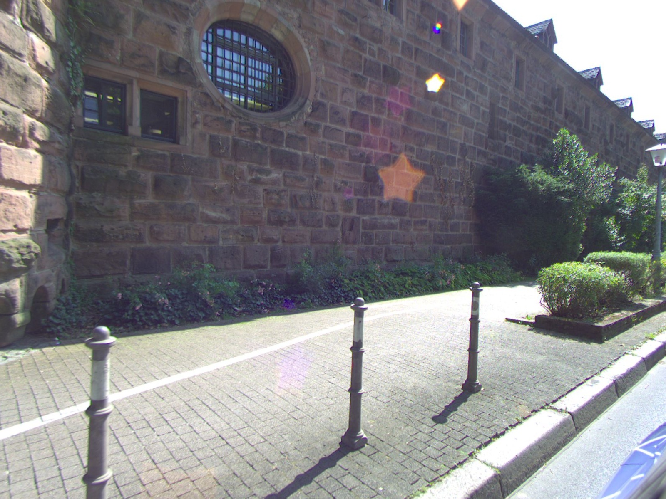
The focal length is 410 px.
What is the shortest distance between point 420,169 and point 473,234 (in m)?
3.55

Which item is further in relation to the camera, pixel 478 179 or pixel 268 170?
pixel 478 179

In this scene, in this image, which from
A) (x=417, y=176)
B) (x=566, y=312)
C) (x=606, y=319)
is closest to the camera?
(x=606, y=319)

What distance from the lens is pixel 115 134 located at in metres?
6.33

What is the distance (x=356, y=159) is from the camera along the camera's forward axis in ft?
33.0

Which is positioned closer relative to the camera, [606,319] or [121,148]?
[606,319]

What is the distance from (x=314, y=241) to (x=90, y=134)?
4.80 meters

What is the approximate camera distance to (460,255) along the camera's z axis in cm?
1353

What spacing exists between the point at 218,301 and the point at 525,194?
11.4 m

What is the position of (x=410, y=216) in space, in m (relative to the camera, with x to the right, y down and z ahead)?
(2.15, -0.89, 11.63)

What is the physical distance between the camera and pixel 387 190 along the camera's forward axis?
1086 cm

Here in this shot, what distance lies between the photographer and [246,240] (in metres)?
8.01

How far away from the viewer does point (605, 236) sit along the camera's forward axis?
783 inches

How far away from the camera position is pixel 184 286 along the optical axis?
6775mm

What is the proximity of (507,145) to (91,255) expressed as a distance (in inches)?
563

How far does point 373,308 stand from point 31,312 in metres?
4.86

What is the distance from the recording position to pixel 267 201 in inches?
328

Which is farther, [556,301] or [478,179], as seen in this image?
[478,179]

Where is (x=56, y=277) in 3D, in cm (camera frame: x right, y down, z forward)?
(-345, 34, 502)

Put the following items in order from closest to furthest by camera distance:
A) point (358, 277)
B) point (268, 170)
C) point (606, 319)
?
point (606, 319) < point (268, 170) < point (358, 277)

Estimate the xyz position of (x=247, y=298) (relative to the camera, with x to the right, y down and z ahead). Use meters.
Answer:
(-1.46, 0.80, 6.98)

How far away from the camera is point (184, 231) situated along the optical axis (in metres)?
7.14

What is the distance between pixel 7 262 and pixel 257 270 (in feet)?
15.3
